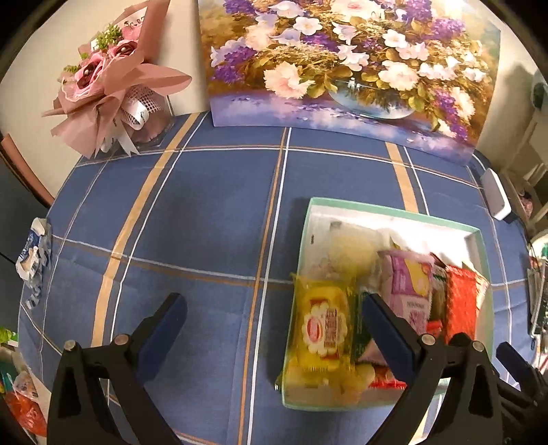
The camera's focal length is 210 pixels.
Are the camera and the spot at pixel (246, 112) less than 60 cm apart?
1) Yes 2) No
1) Yes
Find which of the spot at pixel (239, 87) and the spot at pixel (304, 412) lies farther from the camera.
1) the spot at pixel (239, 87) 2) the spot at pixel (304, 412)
1) the spot at pixel (239, 87)
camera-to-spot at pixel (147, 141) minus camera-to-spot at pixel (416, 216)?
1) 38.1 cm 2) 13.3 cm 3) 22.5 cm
2) 13.3 cm
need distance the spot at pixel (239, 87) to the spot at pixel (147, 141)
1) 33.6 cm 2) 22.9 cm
2) 22.9 cm
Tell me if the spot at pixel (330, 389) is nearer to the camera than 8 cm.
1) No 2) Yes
1) No
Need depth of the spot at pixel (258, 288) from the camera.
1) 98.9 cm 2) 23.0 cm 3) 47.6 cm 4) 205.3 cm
2) 23.0 cm
